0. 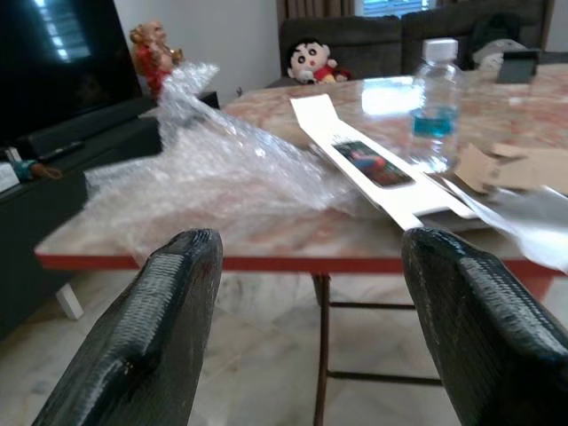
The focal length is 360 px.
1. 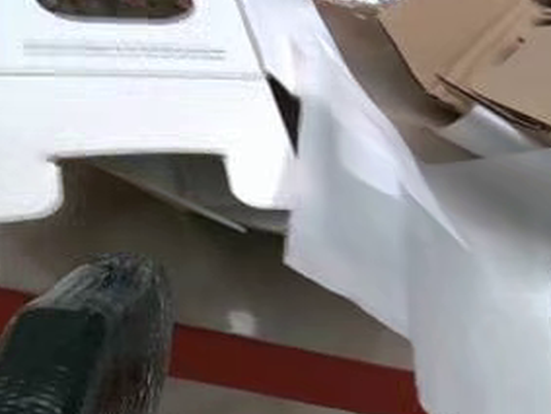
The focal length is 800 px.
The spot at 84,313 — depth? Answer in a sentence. In camera coordinates, the spot at 84,313 has a depth of 7.5 centimeters.
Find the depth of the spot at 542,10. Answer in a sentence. In camera coordinates, the spot at 542,10 has a depth of 31.2 centimeters.
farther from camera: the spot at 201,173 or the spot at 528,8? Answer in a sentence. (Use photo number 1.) Comparing the spot at 528,8 and the spot at 201,173, the more distant object is the spot at 528,8.
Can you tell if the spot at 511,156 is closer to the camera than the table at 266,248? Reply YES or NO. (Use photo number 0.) NO
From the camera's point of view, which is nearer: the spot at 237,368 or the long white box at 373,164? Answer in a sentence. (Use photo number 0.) Of the spot at 237,368 and the long white box at 373,164, the lower depth value goes to the long white box at 373,164.
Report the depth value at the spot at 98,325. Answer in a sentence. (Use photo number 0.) The range from the camera to the spot at 98,325 is 6.1 centimeters.
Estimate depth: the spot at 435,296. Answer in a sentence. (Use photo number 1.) The spot at 435,296 has a depth from the camera of 16.6 centimeters.
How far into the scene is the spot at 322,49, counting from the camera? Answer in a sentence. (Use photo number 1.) The distance from the camera to the spot at 322,49 is 23.4 centimeters.
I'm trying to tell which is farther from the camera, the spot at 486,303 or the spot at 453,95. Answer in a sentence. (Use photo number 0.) For the spot at 486,303 versus the spot at 453,95, the deeper object is the spot at 453,95.
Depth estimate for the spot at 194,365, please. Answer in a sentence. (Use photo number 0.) From the lens, the spot at 194,365 is about 7.6 centimeters away.
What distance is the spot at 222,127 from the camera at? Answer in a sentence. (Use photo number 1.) From where the picture was taken, the spot at 222,127 is about 17.0 centimeters away.
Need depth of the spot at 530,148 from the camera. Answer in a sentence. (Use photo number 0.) From the lens, the spot at 530,148 is about 45.2 centimeters away.
